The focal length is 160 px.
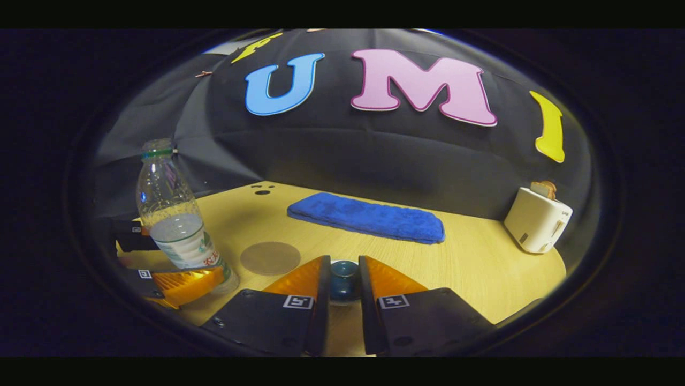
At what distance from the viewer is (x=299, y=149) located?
49.7cm

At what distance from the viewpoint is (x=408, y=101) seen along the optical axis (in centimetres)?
29.6

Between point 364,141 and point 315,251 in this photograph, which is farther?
point 364,141

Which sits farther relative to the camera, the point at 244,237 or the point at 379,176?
the point at 379,176

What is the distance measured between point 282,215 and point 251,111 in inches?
18.47

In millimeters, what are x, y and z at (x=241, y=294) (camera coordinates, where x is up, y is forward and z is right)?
(-56, 61, -57)

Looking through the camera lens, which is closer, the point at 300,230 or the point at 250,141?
the point at 300,230

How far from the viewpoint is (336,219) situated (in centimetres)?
34.7

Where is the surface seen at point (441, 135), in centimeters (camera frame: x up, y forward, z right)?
(20.8, 32.2, 25.8)

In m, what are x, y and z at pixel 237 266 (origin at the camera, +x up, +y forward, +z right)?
(-0.109, 0.194, -0.167)

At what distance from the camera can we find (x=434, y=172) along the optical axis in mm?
390

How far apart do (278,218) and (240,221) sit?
10.2 centimetres

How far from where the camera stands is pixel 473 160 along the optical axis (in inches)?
12.40

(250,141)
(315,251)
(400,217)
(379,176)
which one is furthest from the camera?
(250,141)

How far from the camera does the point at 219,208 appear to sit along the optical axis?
392 mm

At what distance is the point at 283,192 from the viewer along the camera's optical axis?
1.739 feet

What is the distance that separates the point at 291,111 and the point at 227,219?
41.5cm

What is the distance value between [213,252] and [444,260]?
0.352m

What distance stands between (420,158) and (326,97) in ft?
1.087

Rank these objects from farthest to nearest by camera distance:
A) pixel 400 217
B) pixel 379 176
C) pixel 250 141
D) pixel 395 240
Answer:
pixel 250 141, pixel 379 176, pixel 400 217, pixel 395 240

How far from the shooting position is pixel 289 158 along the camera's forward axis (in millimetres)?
535

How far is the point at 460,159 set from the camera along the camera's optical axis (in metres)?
0.333

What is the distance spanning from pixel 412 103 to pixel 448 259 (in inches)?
16.28
